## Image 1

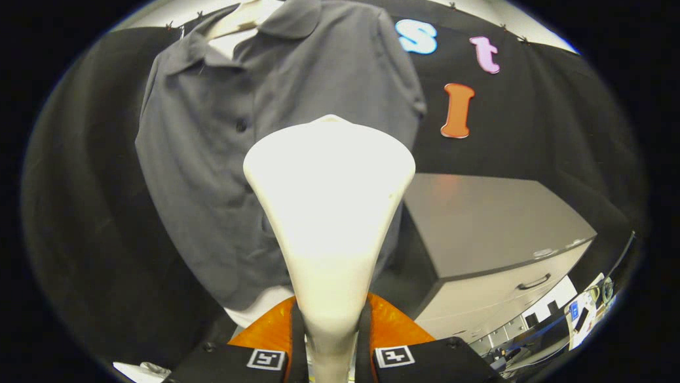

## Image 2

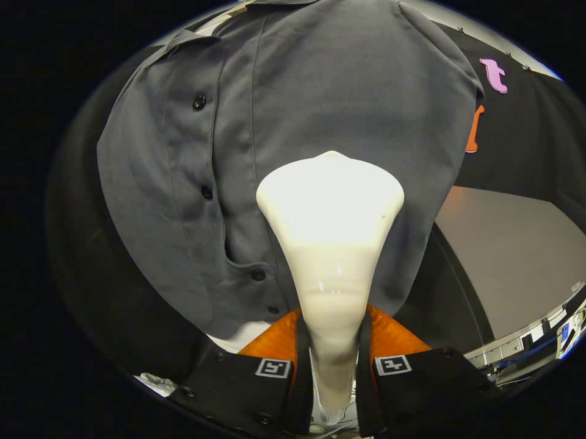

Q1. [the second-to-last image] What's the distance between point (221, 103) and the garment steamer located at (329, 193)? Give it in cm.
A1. 24.6 centimetres.

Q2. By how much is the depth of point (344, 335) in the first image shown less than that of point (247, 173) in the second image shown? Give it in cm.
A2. 8.2 centimetres.

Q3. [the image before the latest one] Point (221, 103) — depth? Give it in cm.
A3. 23.1 centimetres.

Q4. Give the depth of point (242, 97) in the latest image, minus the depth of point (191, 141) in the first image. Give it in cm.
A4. -10.7 centimetres.

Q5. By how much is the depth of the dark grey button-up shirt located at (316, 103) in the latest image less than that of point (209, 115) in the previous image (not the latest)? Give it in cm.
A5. 10.2 centimetres.

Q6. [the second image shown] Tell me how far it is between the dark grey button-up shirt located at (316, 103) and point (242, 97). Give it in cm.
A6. 6.5 centimetres.

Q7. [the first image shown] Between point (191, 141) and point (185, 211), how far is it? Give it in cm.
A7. 13.9 centimetres.

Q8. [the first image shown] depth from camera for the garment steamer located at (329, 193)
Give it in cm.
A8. 9.5 centimetres.

